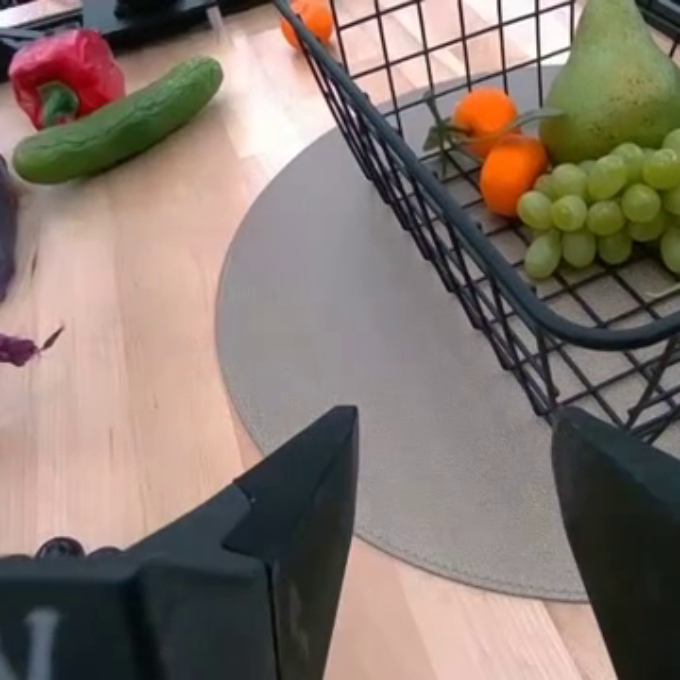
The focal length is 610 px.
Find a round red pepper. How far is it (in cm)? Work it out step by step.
Location: (67, 76)
Opposite edges: (18, 99), (111, 52)
Apparent size = √((111 − 18)² + (99 − 52)²) = 104 px
Physical size ≈ 7.5 cm
Depth = focal length × physical size / apparent size = 610 × 7.5 / 104 = 44.0 cm
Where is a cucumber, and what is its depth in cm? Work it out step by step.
Location: (87, 144)
Opposite edges: (22, 175), (221, 79)
Apparent size = √((221 − 22)² + (175 − 79)²) = 221 px
Physical size ≈ 15.8 cm
Depth = focal length × physical size / apparent size = 610 × 15.8 / 221 = 43.6 cm
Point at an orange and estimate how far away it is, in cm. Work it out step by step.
Location: (486, 110)
Opposite edges: (466, 136), (503, 90)
Apparent size = √((503 − 466)² + (136 − 90)²) = 59 px
Physical size ≈ 3.2 cm
Depth = focal length × physical size / apparent size = 610 × 3.2 / 59 = 33.1 cm
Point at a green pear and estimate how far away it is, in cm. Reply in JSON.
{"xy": [620, 91], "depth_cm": 27.9}
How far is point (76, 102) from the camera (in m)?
0.440
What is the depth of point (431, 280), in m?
0.318
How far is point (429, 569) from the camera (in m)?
0.222
